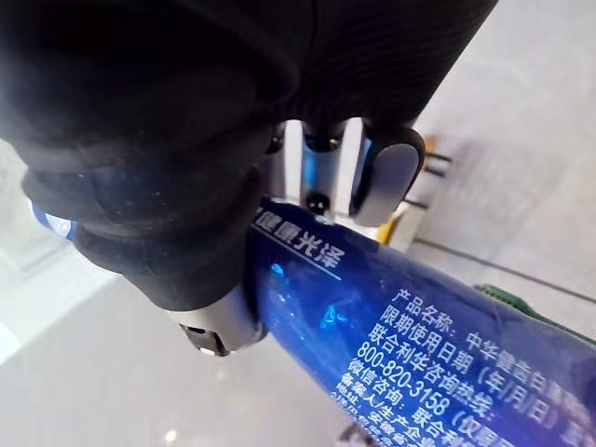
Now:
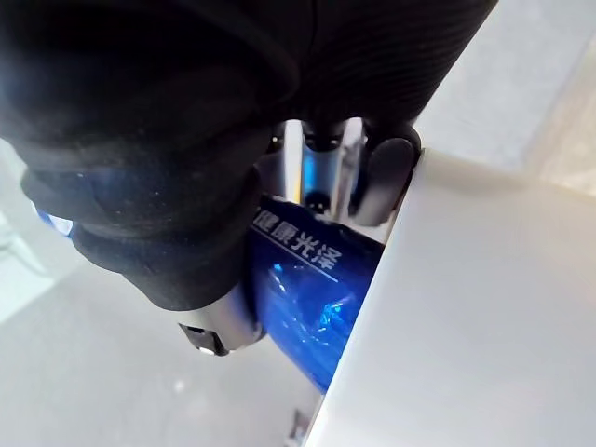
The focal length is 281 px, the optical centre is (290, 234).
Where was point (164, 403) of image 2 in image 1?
[225, 401]
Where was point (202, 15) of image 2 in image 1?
on the gripper
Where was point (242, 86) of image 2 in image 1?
on the gripper
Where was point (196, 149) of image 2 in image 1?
on the gripper
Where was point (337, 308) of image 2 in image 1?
moved
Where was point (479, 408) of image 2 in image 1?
out of view
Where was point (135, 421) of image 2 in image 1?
[199, 415]
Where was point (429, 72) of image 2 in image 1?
on the gripper
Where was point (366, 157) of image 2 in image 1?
on the gripper
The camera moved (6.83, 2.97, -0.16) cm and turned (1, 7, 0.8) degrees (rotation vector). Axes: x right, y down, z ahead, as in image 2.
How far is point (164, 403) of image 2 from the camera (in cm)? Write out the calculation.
Same point in image 1: (225, 401)
Lens distortion: small
Without the rotation = (225, 401) rotated by (-1, -7, -0.8) degrees = (189, 415)
Shift in x = 189 - 164 = 25 px
Pixels from centre = 189 - 290 = -101 px
Depth = (focal length * move right - pixels from centre * move ahead) / shift = (281 * 6.83 - (-101) * (-0.16)) / 25 = (1919.23 - 16.16) / 25 = 1903.07 / 25 = 76.1 cm
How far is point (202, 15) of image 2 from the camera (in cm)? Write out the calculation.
Same point in image 1: it moves with the camera, so can't triangulate
Depth: about 4.1 cm
